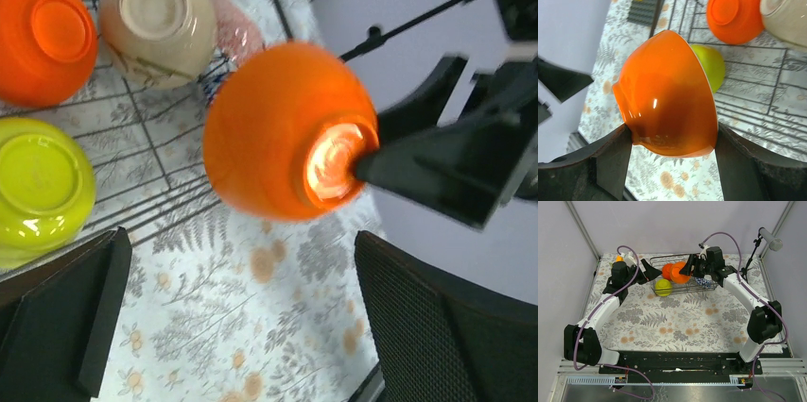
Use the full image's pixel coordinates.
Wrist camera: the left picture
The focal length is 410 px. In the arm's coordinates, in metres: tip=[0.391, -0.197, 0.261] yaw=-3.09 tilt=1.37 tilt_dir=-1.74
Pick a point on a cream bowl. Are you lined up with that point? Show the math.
Cream bowl: pixel (158, 10)
Going straight down, the gripper lands at: (8, 296)
Error right in the image ≈ 0.033 m
Error up in the image ≈ 0.231 m
Image right, in the arm's axes = (cos(yaw), sin(yaw)) = (cos(-3.09), sin(-3.09)) = (-0.999, -0.052)
Image up, in the arm's axes = (-sin(yaw), cos(yaw)) = (0.052, -0.999)
Move = error right * image right + error up * image up = 0.033 * (-0.999, -0.052) + 0.231 * (0.052, -0.999) = (-0.021, -0.232) m
Target = tip + move = (0.391, -0.197) + (-0.021, -0.232) = (0.370, -0.429) m
Distance to move = sqrt((-0.021)^2 + (-0.232)^2) = 0.233 m
Lined up (within 0.02 m)? 0.233 >= 0.02, so no
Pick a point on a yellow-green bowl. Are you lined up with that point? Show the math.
Yellow-green bowl: pixel (12, 189)
Going straight down, the gripper lands at: (8, 296)
Error right in the image ≈ -0.033 m
Error up in the image ≈ 0.059 m
Image right, in the arm's axes = (cos(yaw), sin(yaw)) = (cos(-3.09), sin(-3.09)) = (-0.999, -0.052)
Image up, in the arm's axes = (-sin(yaw), cos(yaw)) = (0.052, -0.999)
Move = error right * image right + error up * image up = -0.033 * (-0.999, -0.052) + 0.059 * (0.052, -0.999) = (0.036, -0.057) m
Target = tip + move = (0.391, -0.197) + (0.036, -0.057) = (0.427, -0.254) m
Distance to move = sqrt(0.036^2 + (-0.057)^2) = 0.067 m
Lined up (within 0.02 m)? 0.067 >= 0.02, so no
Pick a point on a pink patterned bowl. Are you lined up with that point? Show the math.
Pink patterned bowl: pixel (239, 33)
Going straight down, the gripper lands at: (8, 296)
Error right in the image ≈ 0.131 m
Error up in the image ≈ 0.273 m
Image right, in the arm's axes = (cos(yaw), sin(yaw)) = (cos(-3.09), sin(-3.09)) = (-0.999, -0.052)
Image up, in the arm's axes = (-sin(yaw), cos(yaw)) = (0.052, -0.999)
Move = error right * image right + error up * image up = 0.131 * (-0.999, -0.052) + 0.273 * (0.052, -0.999) = (-0.117, -0.280) m
Target = tip + move = (0.391, -0.197) + (-0.117, -0.280) = (0.274, -0.477) m
Distance to move = sqrt((-0.117)^2 + (-0.280)^2) = 0.303 m
Lined up (within 0.02 m)? 0.303 >= 0.02, so no
